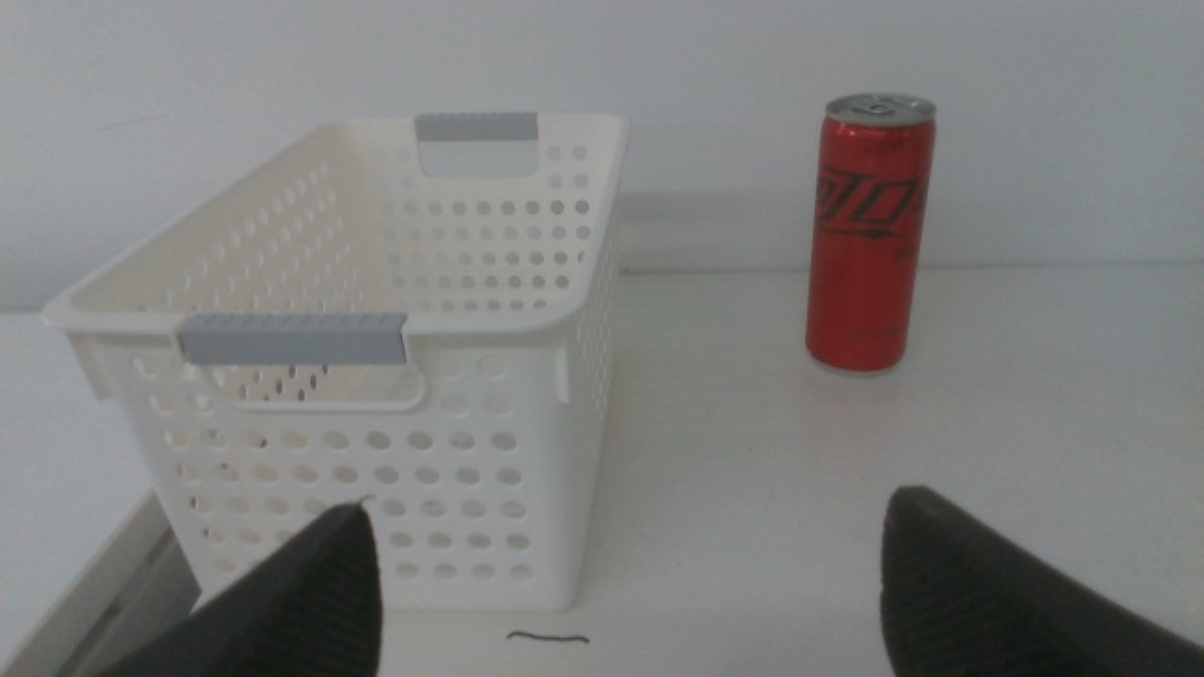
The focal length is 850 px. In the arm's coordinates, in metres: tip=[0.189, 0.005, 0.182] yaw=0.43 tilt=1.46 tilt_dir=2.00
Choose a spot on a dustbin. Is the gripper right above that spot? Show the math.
Dustbin: pixel (377, 358)
Going straight down, the gripper lands: below the image
Offset right in the image ≈ -0.073 m
Offset up in the image ≈ 0.135 m
Image right, in the arm's axes = (cos(yaw), sin(yaw)) = (cos(0.43), sin(0.43)) = (0.909, 0.417)
Image up, in the arm's axes = (-sin(yaw), cos(yaw)) = (-0.417, 0.909)
Move = offset right × image right + offset up × image up = -0.073 × (0.909, 0.417) + 0.135 × (-0.417, 0.909) = (-0.123, 0.092) m
Target = tip + move = (0.189, 0.005) + (-0.123, 0.092) = (0.066, 0.097) m
Distance to move = √((-0.123)² + 0.092²) = 0.154 m
Lined up (within 0.02 m)? 0.154 ≥ 0.02, so no
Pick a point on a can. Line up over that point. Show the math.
Can: pixel (866, 237)
Going straight down, the gripper lands: below the image
Offset right in the image ≈ 0.131 m
Offset up in the image ≈ 0.317 m
Image right, in the arm's axes = (cos(yaw), sin(yaw)) = (cos(0.43), sin(0.43)) = (0.909, 0.417)
Image up, in the arm's axes = (-sin(yaw), cos(yaw)) = (-0.417, 0.909)
Move = offset right × image right + offset up × image up = 0.131 × (0.909, 0.417) + 0.317 × (-0.417, 0.909) = (-0.013, 0.343) m
Target = tip + move = (0.189, 0.005) + (-0.013, 0.343) = (0.176, 0.348) m
Distance to move = √((-0.013)² + 0.343²) = 0.343 m
Lined up before the move (within 0.02 m)? 0.343 ≥ 0.02, so no
